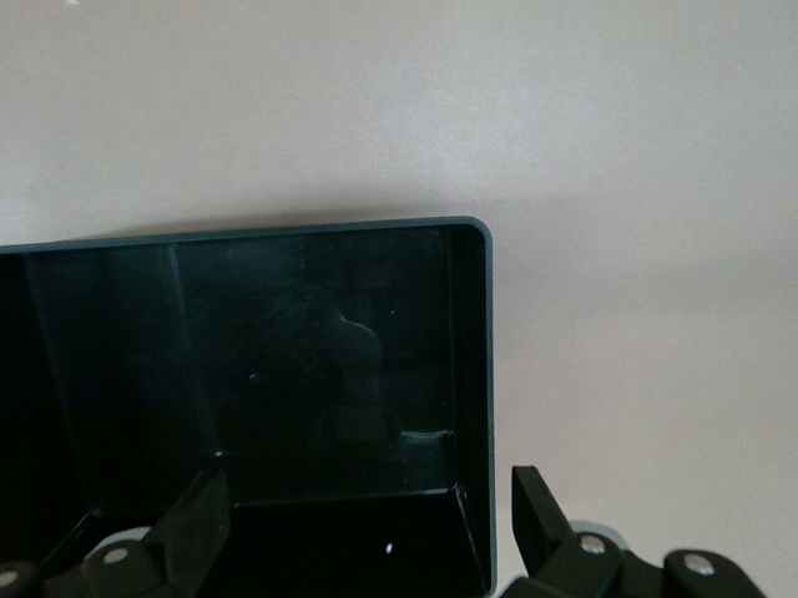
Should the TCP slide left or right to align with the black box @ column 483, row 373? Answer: Right
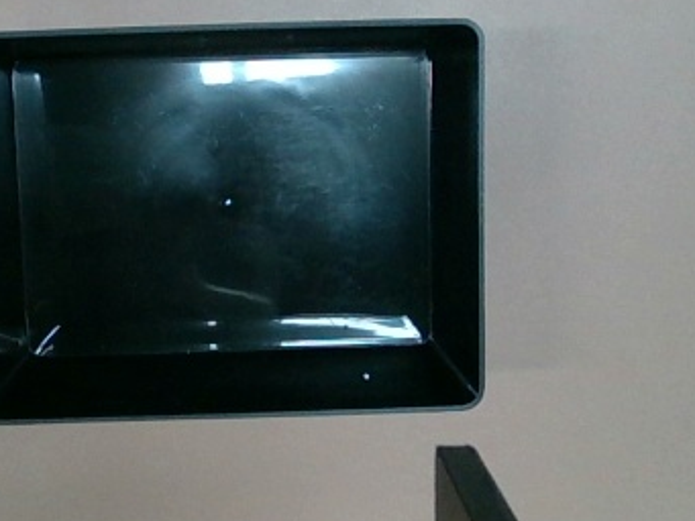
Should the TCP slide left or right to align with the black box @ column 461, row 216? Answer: Right
